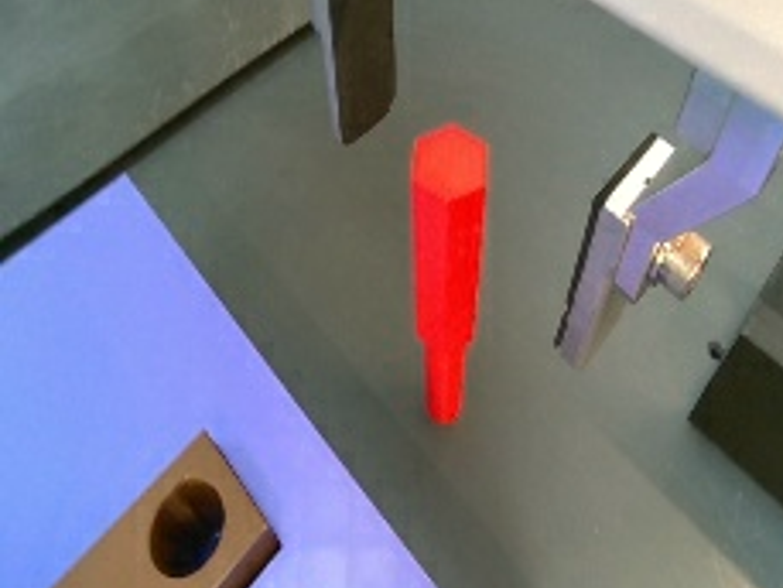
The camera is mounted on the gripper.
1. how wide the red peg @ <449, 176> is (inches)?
0.8 inches
